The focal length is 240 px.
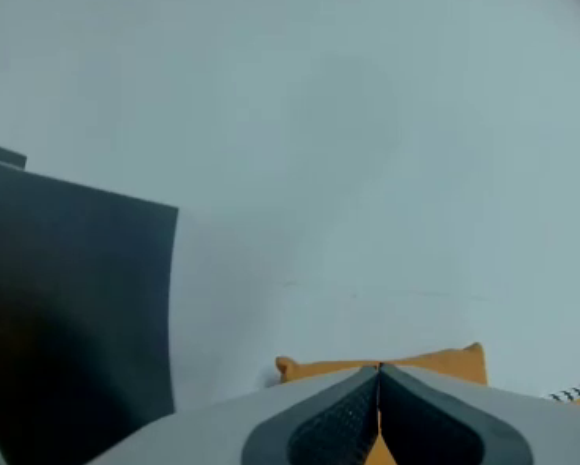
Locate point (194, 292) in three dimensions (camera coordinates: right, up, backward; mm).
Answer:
(-174, -104, -433)

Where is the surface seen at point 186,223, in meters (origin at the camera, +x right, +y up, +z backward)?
(-0.183, 0.017, -0.434)

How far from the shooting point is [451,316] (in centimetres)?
38.3

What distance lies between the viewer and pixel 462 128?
380 mm

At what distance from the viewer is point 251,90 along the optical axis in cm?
42.1

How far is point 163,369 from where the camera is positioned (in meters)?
0.412

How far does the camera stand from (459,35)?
1.236ft

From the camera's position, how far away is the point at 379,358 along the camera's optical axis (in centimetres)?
39.5

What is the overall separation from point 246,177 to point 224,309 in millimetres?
233

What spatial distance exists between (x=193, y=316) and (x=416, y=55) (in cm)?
67.4

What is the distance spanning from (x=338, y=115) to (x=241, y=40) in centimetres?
25.3

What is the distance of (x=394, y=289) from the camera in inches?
15.62

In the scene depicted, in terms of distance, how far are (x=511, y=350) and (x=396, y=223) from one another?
0.441 m

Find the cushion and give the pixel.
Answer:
[454, 360]

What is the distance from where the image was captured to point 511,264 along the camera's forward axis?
1.208ft
